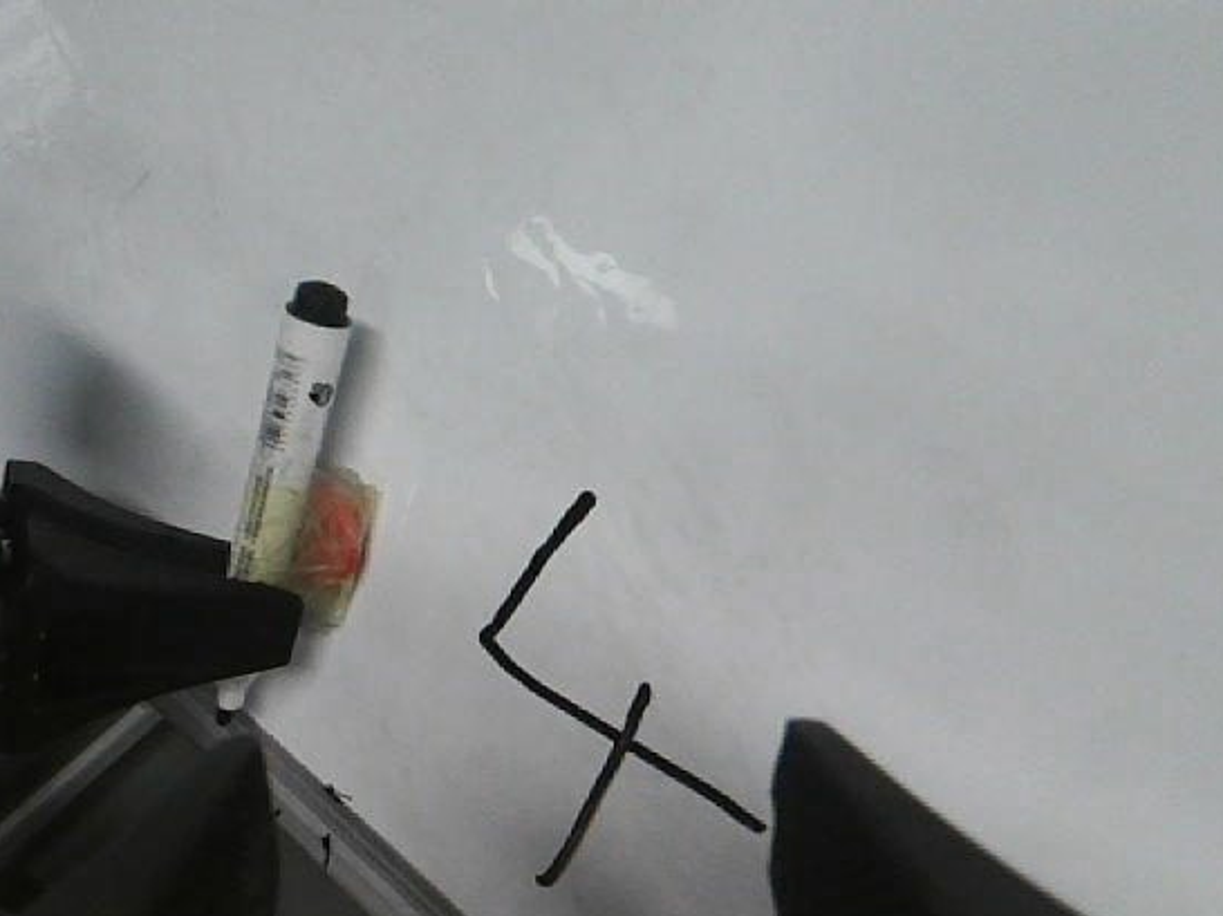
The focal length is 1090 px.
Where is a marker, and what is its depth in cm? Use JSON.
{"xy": [316, 325], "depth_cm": 27.0}
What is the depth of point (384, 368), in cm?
28.9
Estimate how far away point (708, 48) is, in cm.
23.0
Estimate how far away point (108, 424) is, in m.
0.360
